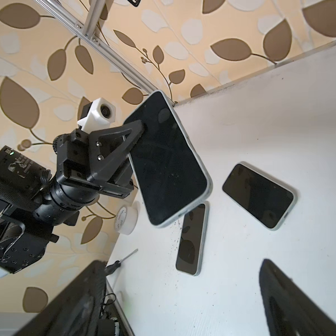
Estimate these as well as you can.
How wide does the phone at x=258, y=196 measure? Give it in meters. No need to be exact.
0.08

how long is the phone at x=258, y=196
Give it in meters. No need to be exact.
0.14

